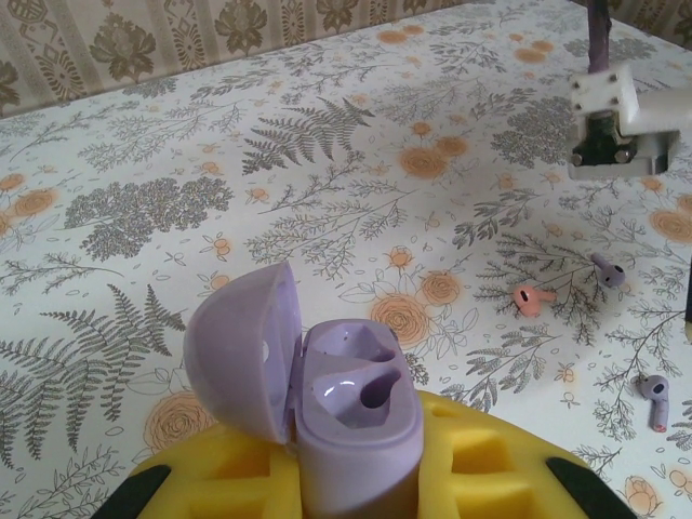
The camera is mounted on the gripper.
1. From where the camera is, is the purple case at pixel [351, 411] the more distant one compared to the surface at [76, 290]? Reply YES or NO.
NO
